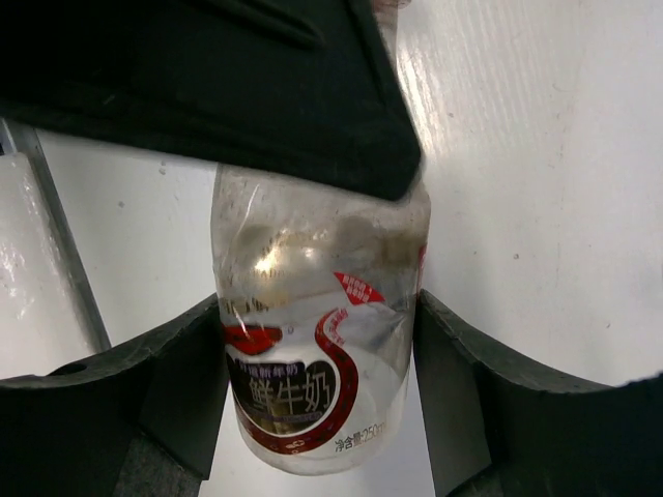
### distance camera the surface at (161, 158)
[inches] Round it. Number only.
10

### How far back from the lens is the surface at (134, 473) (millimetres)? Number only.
67

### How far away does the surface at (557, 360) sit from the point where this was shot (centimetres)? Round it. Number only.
24

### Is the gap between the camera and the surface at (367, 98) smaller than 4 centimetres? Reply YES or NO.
NO

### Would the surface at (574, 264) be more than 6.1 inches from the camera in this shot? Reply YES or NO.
YES

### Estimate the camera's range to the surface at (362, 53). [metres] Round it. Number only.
0.07

